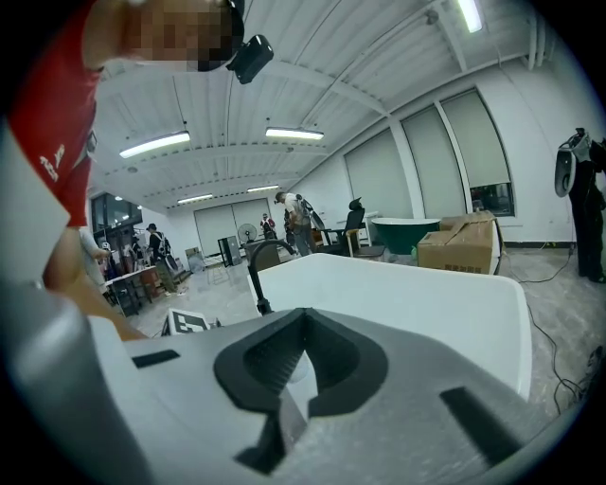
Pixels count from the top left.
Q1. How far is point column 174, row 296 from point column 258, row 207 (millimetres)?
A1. about 4096 millimetres

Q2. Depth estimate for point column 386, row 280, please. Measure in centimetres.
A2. about 73.8 centimetres

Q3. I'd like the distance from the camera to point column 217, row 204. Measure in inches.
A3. about 193.7 inches

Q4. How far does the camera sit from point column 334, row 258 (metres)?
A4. about 1.147 metres

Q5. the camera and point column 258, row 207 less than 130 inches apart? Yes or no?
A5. no

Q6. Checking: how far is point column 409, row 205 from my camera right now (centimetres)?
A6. about 253.0 centimetres

